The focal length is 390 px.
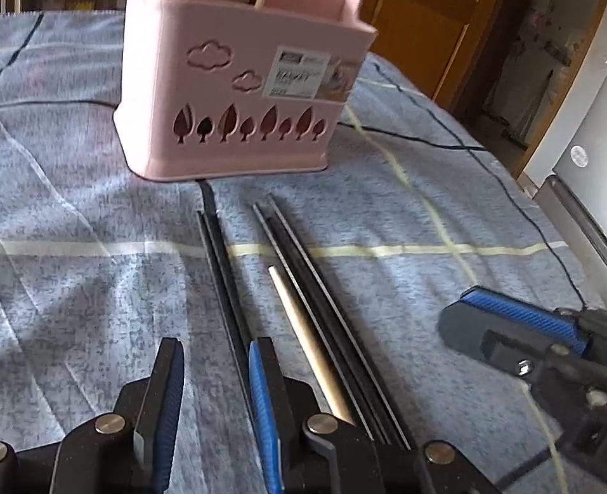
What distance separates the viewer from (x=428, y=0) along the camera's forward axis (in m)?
1.350

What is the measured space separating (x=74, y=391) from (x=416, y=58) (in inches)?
70.68

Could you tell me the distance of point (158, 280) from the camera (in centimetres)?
16.8

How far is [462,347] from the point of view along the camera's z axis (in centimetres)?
13.5

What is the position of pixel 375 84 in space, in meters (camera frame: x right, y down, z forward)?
(0.107, -0.220, 0.498)

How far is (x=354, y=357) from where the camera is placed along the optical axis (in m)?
0.179

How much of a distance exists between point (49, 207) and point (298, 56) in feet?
0.533

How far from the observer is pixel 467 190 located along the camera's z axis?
35.0 centimetres

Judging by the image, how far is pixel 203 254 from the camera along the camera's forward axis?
0.621 feet

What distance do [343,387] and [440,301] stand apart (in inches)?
3.72

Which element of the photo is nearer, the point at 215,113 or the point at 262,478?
the point at 262,478

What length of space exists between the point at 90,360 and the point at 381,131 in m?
0.331

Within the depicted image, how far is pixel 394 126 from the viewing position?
396 millimetres

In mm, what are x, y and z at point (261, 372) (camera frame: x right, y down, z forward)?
(-11, 34, 101)

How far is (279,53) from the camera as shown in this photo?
0.656 ft

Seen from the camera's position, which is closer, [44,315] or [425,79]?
[44,315]

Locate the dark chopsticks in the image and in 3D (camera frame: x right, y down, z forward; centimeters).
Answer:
[225,274], at (-3.8, 1.3, 18.6)

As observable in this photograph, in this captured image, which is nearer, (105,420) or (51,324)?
(105,420)

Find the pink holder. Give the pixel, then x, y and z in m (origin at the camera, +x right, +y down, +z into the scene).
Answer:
[244,84], at (-0.030, -0.092, 0.205)
